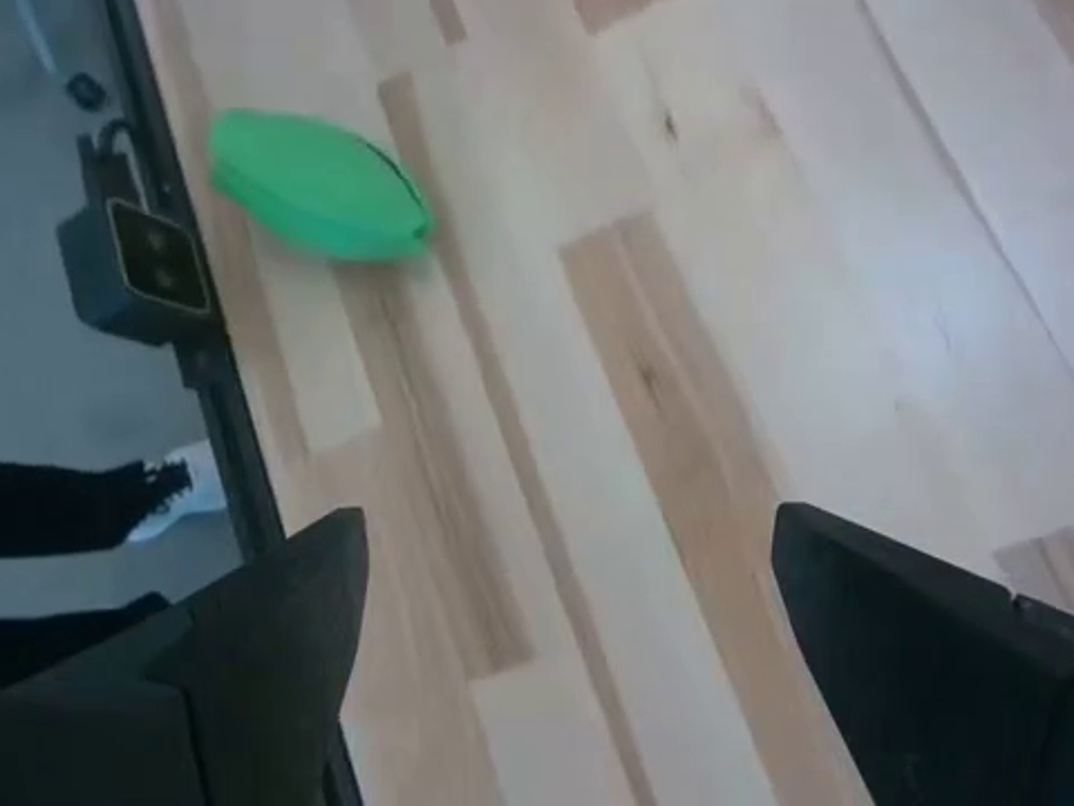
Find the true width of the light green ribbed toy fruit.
4.8 centimeters
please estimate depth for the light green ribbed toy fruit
26.3 centimeters
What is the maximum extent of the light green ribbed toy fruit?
8.8 centimeters
